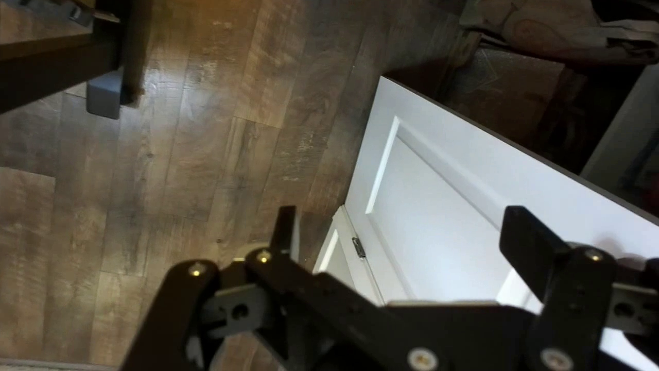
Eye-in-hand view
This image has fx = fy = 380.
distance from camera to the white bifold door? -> ~775mm.
